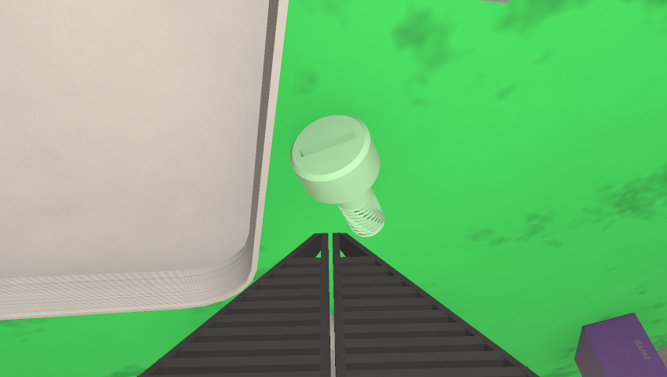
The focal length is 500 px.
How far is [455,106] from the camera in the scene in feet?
0.640

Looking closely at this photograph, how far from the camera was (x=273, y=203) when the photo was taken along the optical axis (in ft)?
0.735

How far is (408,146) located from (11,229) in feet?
0.547

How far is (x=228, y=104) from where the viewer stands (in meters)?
0.173

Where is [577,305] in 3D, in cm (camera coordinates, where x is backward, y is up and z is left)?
(-37.9, -8.8, -18.4)

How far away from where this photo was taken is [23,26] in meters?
0.140

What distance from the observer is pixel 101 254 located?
22.9cm

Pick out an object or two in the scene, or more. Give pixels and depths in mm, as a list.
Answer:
- bolt (340, 169): 169 mm

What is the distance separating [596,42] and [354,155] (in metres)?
0.098

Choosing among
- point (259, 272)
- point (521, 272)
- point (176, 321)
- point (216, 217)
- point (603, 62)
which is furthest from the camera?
point (521, 272)

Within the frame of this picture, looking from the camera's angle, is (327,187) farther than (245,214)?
No

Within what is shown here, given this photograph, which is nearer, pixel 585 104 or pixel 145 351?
pixel 585 104

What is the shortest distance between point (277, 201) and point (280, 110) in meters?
0.054

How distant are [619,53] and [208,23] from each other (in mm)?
149

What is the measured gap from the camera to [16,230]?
206 millimetres

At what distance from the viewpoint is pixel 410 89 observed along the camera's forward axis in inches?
7.28

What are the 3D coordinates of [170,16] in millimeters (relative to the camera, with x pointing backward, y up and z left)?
(-144, 50, 47)

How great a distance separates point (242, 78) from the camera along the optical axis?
6.51 inches
